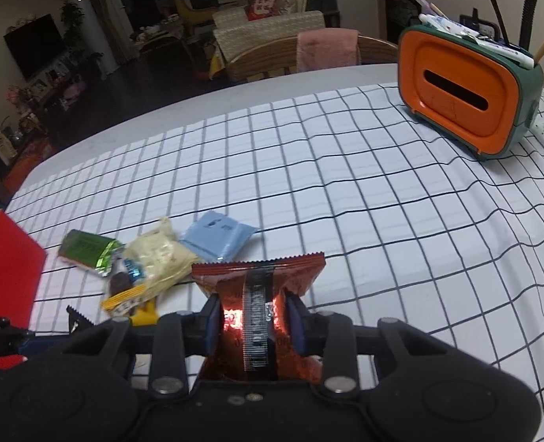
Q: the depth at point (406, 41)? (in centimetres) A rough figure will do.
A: 31
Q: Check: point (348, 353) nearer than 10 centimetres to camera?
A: Yes.
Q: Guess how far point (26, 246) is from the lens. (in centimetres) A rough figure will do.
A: 31
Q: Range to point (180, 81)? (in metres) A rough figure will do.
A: 2.54
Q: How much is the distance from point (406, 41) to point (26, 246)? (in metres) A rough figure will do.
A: 0.59
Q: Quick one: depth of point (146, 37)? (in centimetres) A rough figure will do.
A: 263
